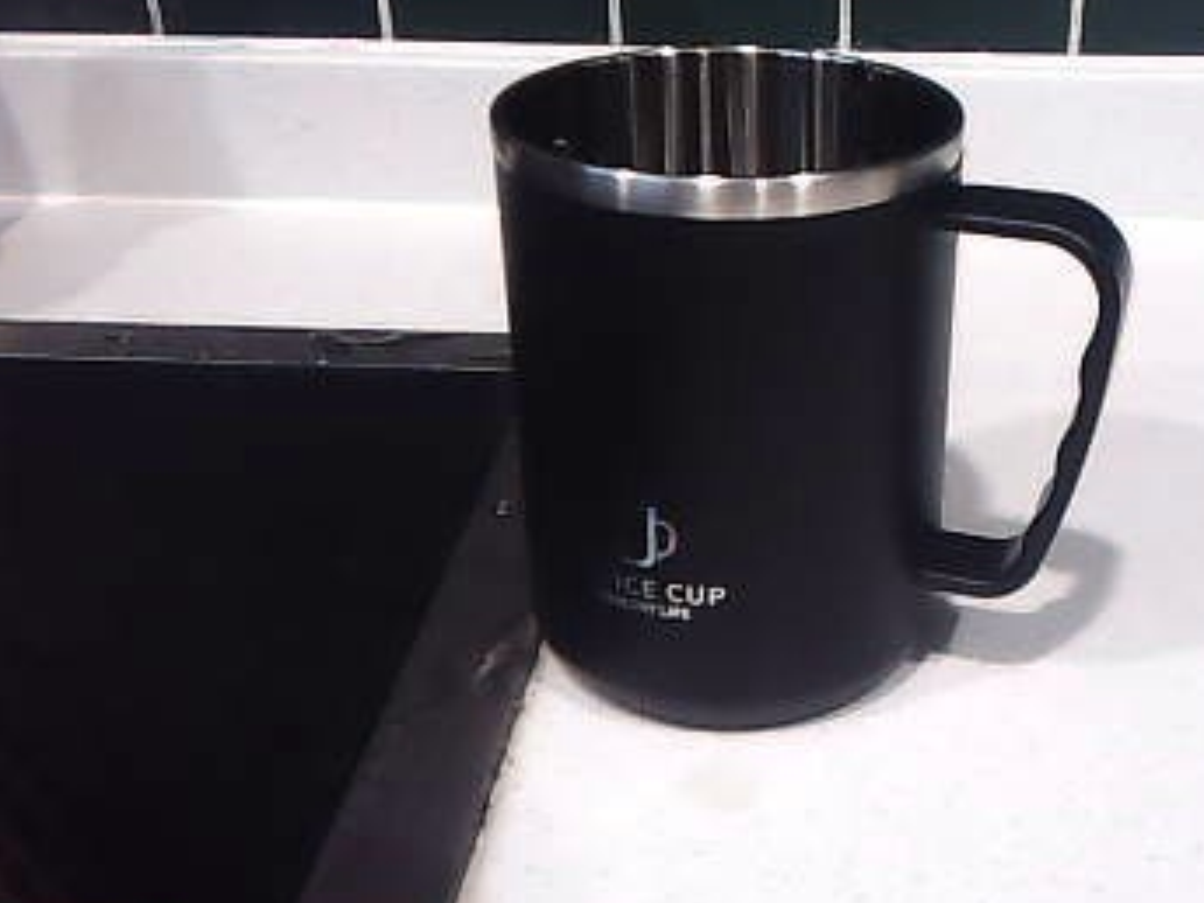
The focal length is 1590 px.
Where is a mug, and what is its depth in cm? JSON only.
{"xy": [729, 393], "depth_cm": 26.3}
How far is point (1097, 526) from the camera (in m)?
0.37
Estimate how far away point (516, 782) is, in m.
0.29
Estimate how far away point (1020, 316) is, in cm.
48.0
